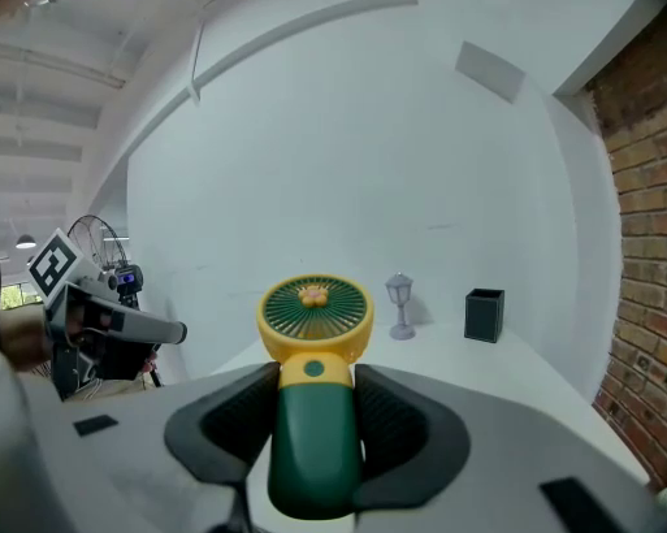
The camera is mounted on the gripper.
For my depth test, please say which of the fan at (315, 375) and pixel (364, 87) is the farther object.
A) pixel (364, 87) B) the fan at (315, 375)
A
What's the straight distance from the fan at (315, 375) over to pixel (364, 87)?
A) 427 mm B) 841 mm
B
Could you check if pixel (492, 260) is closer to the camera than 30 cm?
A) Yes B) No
B
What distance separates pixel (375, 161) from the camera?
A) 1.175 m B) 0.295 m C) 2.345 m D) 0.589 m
D
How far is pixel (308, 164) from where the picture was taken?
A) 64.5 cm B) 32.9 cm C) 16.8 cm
A
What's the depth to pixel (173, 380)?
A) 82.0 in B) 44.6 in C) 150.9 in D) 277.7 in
B
